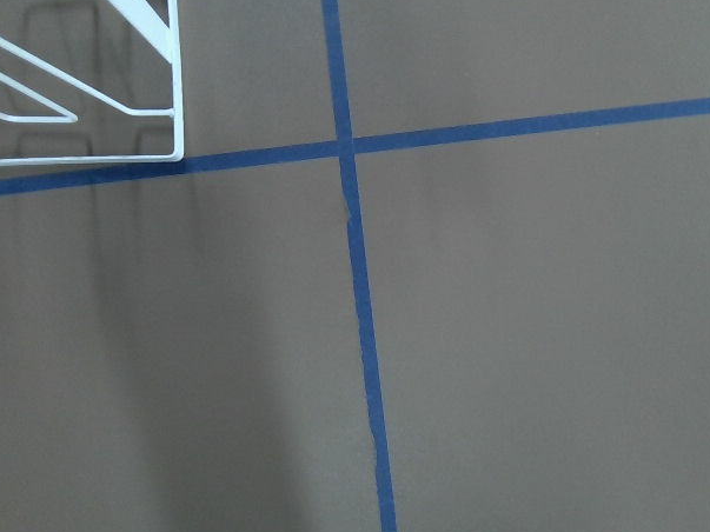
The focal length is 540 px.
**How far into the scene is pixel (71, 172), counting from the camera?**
~13.1 inches

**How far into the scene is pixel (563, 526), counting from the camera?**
~13.7 inches

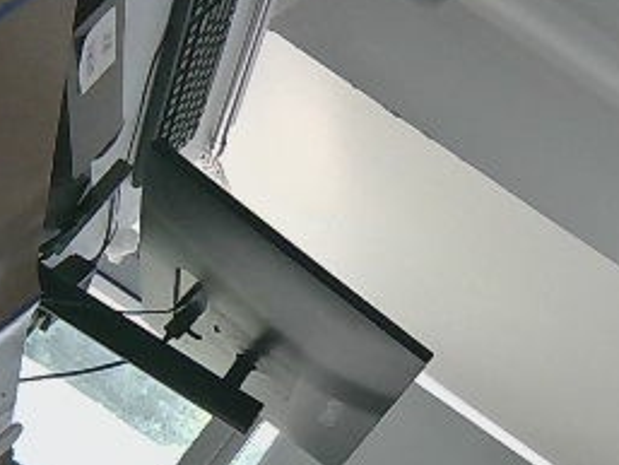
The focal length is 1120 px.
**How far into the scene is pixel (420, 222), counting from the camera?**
~100.3 inches

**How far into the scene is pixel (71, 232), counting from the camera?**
~49.7 inches

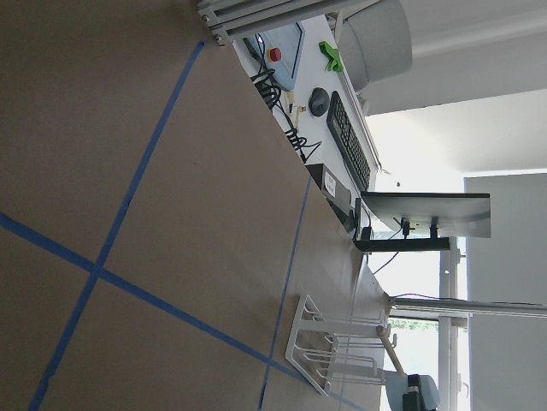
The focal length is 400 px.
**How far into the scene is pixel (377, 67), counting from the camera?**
~83.3 inches

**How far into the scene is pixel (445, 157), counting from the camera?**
~103.7 inches

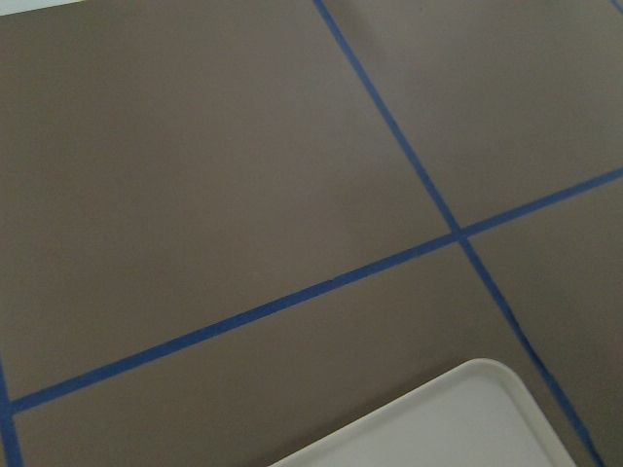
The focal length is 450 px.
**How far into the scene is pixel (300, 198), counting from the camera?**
~16.7 inches

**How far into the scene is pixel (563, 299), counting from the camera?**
~16.3 inches

